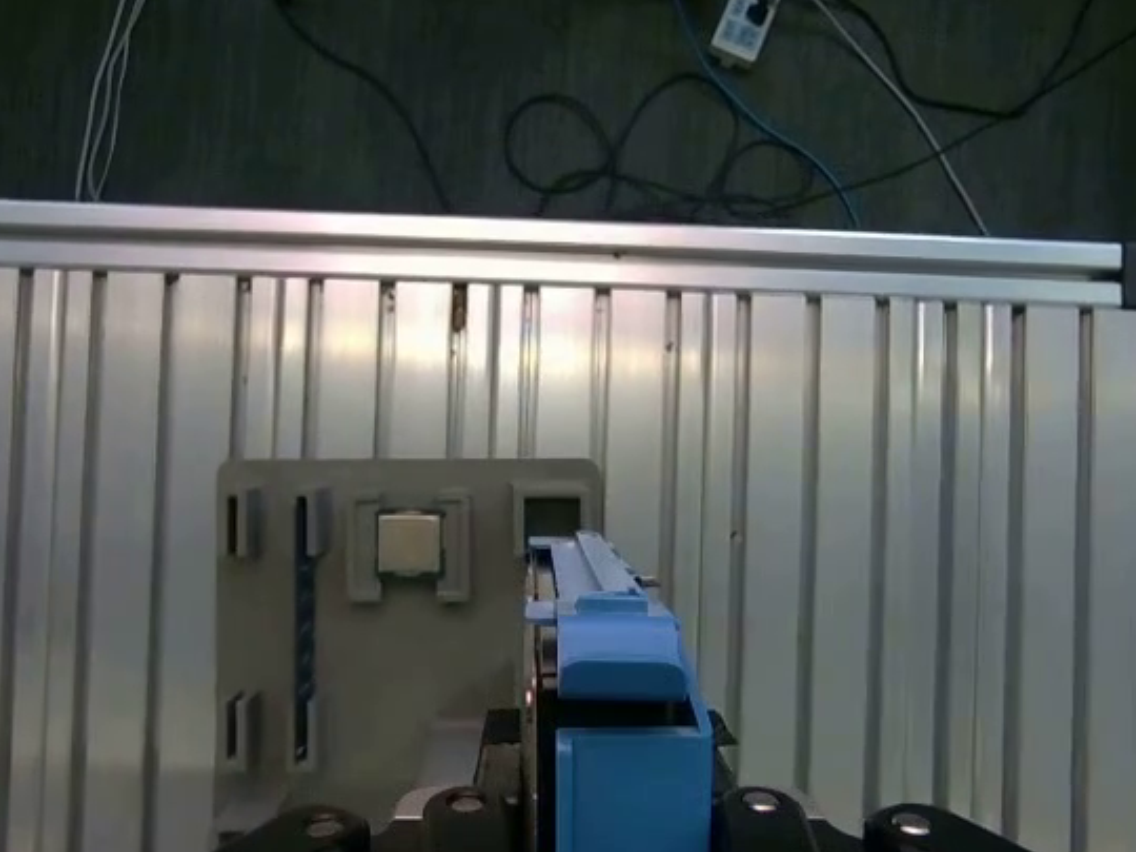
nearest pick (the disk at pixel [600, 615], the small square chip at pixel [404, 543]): the disk
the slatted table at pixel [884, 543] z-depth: 47 cm
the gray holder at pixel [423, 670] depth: 45 cm
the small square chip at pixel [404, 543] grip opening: 3 cm
